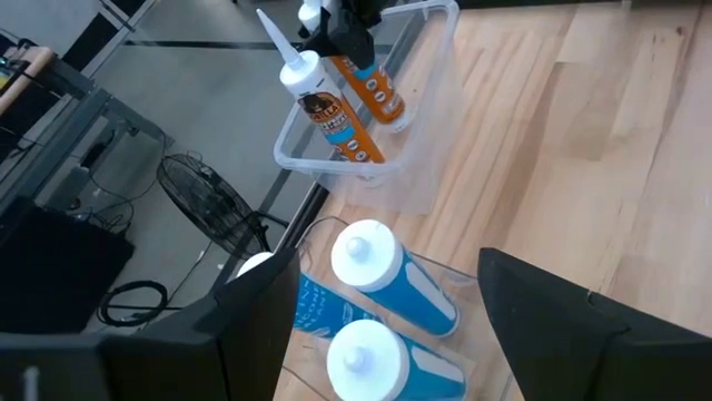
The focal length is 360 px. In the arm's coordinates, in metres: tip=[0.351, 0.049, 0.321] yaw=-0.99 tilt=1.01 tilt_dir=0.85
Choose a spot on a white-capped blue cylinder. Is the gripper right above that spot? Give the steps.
White-capped blue cylinder: at (374, 266)
Spot straight below the gripper: (500, 394)
Error right in the picture ≈ -0.046 m
Error up in the picture ≈ 0.053 m
Picture right, in the arm's axes = (cos(yaw), sin(yaw)) = (cos(-0.99), sin(-0.99)) = (0.549, -0.836)
Picture up, in the arm's axes = (-sin(yaw), cos(yaw)) = (0.836, 0.549)
Move = error right × picture right + error up × picture up = -0.046 × (0.549, -0.836) + 0.053 × (0.836, 0.549) = (0.019, 0.068) m
Goal = tip + move = (0.351, 0.049) + (0.019, 0.068) = (0.370, 0.117) m
Length of the move = √(0.019² + 0.068²) = 0.071 m
Lined up (within 0.02 m)? 0.071 ≥ 0.02, so no
